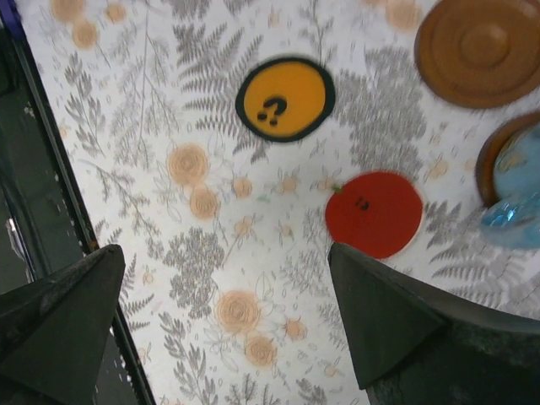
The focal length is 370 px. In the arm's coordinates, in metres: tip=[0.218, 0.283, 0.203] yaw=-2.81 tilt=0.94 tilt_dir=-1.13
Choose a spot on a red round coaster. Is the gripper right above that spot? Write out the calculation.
Red round coaster: at (375, 208)
Going straight down, the gripper lands at: (259, 237)
Error right in the image ≈ 0.104 m
Error up in the image ≈ 0.025 m
Image right, in the arm's axes = (cos(yaw), sin(yaw)) = (cos(-2.81), sin(-2.81)) = (-0.946, -0.326)
Image up, in the arm's axes = (-sin(yaw), cos(yaw)) = (0.326, -0.946)
Move = error right × image right + error up × image up = 0.104 × (-0.946, -0.326) + 0.025 × (0.326, -0.946) = (-0.090, -0.058) m
New position = tip + move = (0.218, 0.283) + (-0.090, -0.058) = (0.128, 0.225) m
Distance to move = √((-0.090)² + (-0.058)²) = 0.107 m
Lined up (within 0.02 m)? 0.107 ≥ 0.02, so no
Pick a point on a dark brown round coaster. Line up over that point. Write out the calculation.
Dark brown round coaster: at (486, 40)
Going straight down, the gripper lands at: (259, 237)
Error right in the image ≈ 0.198 m
Error up in the image ≈ 0.168 m
Image right, in the arm's axes = (cos(yaw), sin(yaw)) = (cos(-2.81), sin(-2.81)) = (-0.946, -0.326)
Image up, in the arm's axes = (-sin(yaw), cos(yaw)) = (0.326, -0.946)
Move = error right × image right + error up × image up = 0.198 × (-0.946, -0.326) + 0.168 × (0.326, -0.946) = (-0.133, -0.223) m
New position = tip + move = (0.218, 0.283) + (-0.133, -0.223) = (0.085, 0.060) m
Distance to move = √((-0.133)² + (-0.223)²) = 0.260 m
Lined up to begin with (within 0.02 m)? 0.260 ≥ 0.02, so no
